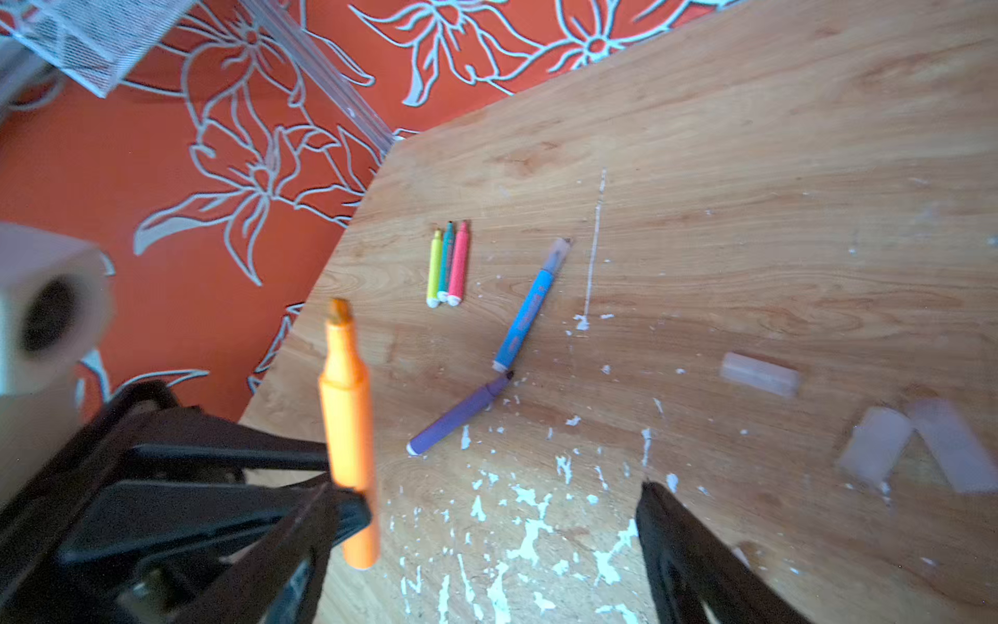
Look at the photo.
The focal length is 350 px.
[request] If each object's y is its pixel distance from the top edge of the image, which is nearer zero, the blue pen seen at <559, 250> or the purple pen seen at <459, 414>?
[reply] The blue pen.
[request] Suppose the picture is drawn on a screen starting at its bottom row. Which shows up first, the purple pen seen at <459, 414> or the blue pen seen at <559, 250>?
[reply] The purple pen.
